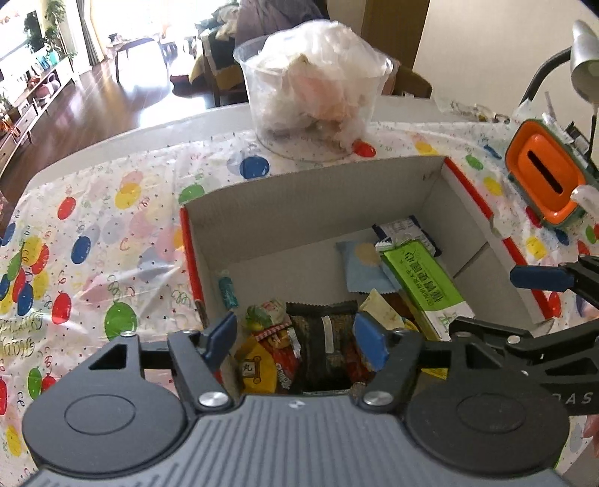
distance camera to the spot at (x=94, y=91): 231 cm.
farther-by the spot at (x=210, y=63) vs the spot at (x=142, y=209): 112 cm.
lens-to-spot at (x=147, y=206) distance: 35 cm.
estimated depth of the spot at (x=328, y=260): 32 cm.
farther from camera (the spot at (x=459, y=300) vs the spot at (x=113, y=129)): The spot at (x=113, y=129).
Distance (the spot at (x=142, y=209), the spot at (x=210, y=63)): 164 cm.
